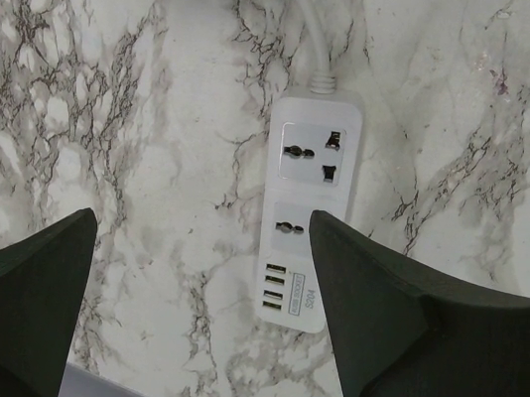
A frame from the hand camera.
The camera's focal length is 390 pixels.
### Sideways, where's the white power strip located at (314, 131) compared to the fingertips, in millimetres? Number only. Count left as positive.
-58

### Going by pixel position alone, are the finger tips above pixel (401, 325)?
yes

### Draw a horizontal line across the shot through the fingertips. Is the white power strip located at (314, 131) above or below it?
above

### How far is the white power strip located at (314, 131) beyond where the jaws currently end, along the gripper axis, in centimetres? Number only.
7.0

